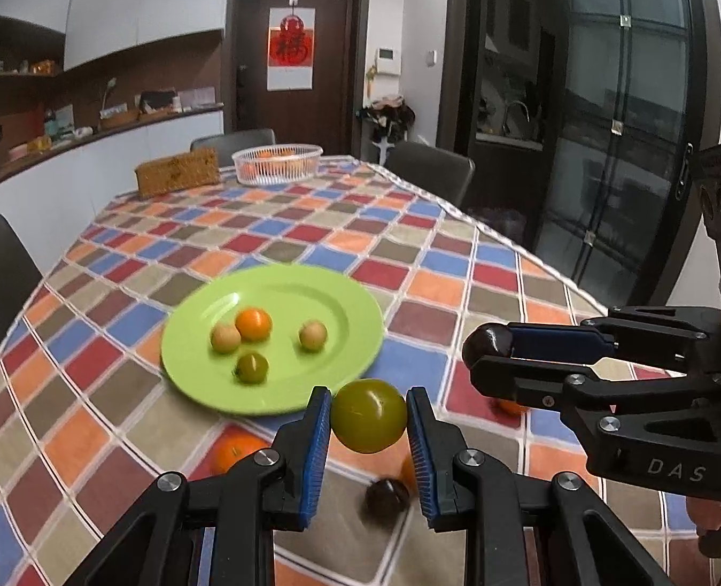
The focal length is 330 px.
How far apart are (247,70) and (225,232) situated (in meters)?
2.05

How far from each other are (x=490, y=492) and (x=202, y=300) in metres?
0.35

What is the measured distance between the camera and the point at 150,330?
319 mm

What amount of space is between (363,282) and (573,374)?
32.6 centimetres

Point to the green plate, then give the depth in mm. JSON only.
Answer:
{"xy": [340, 302], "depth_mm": 354}

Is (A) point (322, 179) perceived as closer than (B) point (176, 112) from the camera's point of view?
Yes

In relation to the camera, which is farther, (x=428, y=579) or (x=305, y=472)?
(x=428, y=579)

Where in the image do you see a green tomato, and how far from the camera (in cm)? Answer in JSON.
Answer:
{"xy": [370, 416], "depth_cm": 10.8}

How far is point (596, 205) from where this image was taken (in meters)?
1.09

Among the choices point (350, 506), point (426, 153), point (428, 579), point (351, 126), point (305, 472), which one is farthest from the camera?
point (351, 126)

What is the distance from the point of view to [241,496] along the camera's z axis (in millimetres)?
64

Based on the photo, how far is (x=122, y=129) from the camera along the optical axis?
1.34 meters

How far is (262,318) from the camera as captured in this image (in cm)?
30.1

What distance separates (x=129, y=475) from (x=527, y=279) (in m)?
0.53

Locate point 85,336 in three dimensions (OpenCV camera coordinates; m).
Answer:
(-0.344, 0.047, 0.302)

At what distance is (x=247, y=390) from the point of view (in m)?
0.24

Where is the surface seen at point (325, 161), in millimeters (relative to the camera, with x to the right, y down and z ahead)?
(-128, -475, 1116)

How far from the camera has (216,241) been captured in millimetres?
517

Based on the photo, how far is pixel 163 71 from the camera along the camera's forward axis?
4.767 feet
